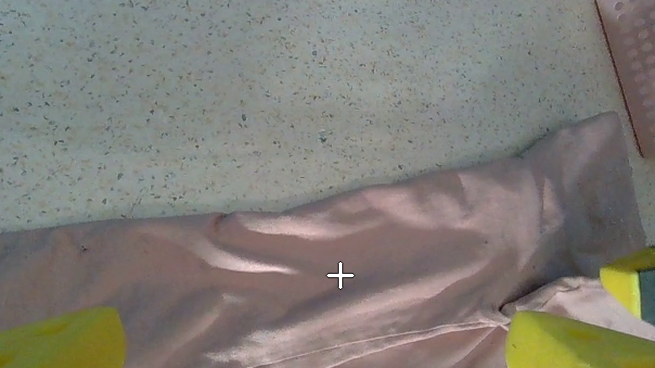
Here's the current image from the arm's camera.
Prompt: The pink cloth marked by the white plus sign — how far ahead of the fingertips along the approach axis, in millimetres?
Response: Approx. 179 mm

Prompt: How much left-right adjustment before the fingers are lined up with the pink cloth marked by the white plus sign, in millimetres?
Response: 20 mm right

